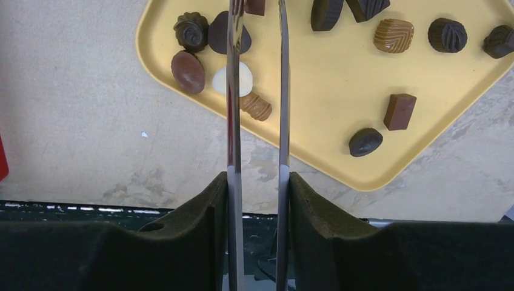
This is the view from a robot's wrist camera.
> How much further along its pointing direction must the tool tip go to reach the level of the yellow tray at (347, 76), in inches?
~5.2 in
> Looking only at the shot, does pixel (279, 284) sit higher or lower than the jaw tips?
Lower
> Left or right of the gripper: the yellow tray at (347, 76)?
Right
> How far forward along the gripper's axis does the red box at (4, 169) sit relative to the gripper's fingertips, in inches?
~2.4 in
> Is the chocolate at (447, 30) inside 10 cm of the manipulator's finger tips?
No
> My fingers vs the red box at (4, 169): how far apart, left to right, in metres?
Left by 0.248 m
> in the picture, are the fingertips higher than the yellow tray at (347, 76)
No
